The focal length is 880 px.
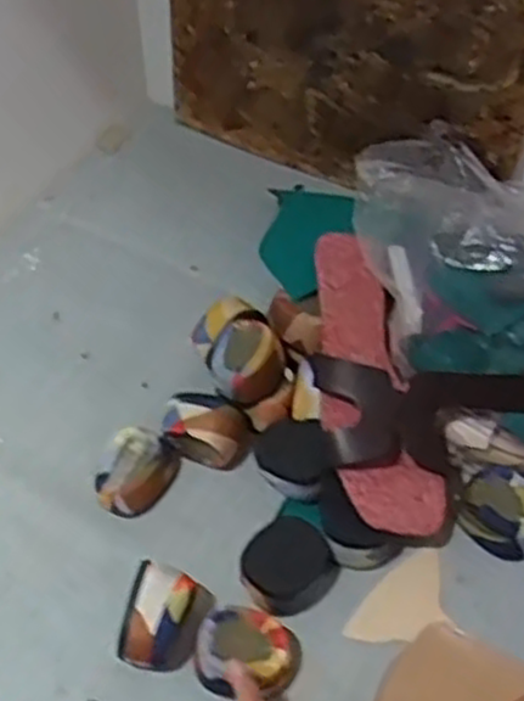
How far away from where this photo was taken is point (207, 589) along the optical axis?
0.629m

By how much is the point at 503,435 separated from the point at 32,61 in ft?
1.945

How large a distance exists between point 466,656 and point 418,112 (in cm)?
45.5

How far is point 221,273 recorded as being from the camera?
80.5cm

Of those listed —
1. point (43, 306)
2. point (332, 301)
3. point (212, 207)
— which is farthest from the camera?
point (212, 207)

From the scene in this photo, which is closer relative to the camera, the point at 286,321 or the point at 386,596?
the point at 386,596

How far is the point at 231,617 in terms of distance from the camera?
577 millimetres

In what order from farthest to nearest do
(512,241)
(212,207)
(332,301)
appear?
(212,207), (332,301), (512,241)

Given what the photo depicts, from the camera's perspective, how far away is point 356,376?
62.8 centimetres

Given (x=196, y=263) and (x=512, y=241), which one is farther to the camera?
(x=196, y=263)

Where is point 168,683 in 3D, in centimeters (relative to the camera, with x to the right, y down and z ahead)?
(-6.1, 21.3, 58.3)

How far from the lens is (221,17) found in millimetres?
812

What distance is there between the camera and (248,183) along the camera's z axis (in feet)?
2.925

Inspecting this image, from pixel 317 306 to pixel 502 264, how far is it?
0.528 ft

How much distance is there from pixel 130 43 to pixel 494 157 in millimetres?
394

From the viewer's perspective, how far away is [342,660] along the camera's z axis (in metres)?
0.603

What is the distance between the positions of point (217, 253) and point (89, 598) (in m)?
0.339

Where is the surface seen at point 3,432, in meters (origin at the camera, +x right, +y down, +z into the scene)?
(-0.207, 0.065, 0.703)

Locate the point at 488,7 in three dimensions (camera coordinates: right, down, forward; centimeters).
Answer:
(17.6, -26.5, 66.3)

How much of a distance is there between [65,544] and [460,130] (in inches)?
18.45

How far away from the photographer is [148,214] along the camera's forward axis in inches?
34.31

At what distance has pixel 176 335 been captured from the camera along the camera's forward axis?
0.763 metres
